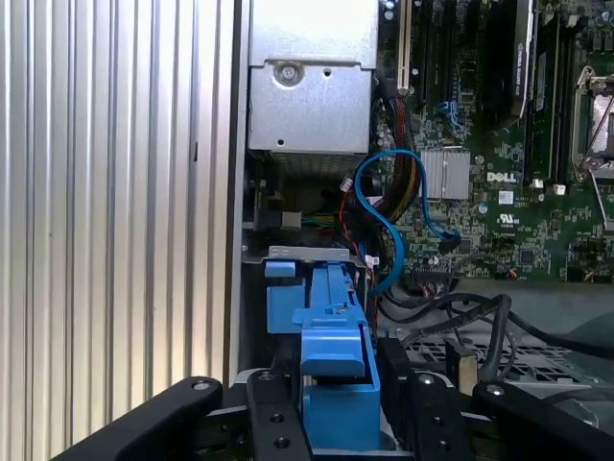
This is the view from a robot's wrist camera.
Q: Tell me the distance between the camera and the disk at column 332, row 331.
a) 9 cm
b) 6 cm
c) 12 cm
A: c)
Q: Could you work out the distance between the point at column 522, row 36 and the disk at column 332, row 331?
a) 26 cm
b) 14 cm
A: a)
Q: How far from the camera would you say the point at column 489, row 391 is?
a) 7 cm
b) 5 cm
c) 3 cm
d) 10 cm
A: d)
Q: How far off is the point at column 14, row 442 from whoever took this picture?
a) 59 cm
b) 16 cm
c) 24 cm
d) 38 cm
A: d)
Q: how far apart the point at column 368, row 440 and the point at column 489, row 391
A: 4 cm
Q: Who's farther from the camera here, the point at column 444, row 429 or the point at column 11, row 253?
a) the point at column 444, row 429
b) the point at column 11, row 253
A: b)
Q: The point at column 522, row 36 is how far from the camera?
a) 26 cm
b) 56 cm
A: a)
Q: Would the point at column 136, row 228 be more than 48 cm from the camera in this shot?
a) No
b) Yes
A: a)
